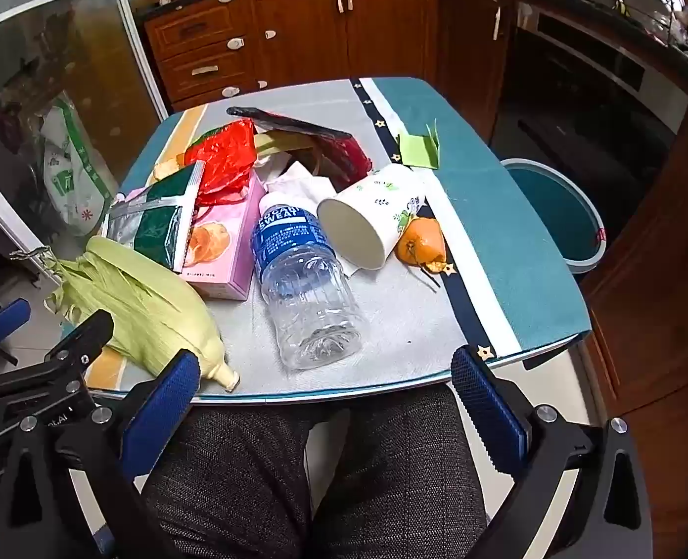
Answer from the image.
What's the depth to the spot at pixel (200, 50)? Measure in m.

The spot at pixel (200, 50) sits about 0.887 m away.

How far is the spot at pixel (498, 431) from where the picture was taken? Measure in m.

Roughly 0.077 m from the viewpoint.

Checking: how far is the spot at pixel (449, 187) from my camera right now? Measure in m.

The spot at pixel (449, 187) sits about 0.372 m away.

